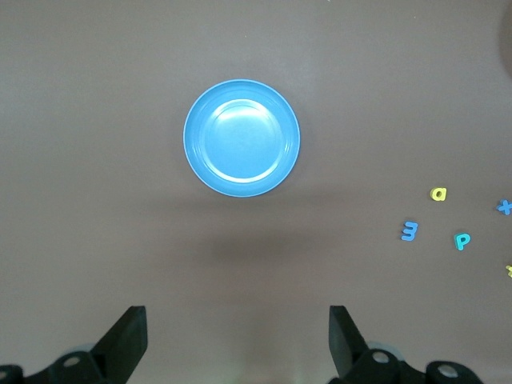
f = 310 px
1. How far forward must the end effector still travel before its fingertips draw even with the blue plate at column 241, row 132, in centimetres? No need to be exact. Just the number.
39
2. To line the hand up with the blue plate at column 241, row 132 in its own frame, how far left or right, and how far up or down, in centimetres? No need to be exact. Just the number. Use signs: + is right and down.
-2, -14
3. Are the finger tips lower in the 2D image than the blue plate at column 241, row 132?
yes
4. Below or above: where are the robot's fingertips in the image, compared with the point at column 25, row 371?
above
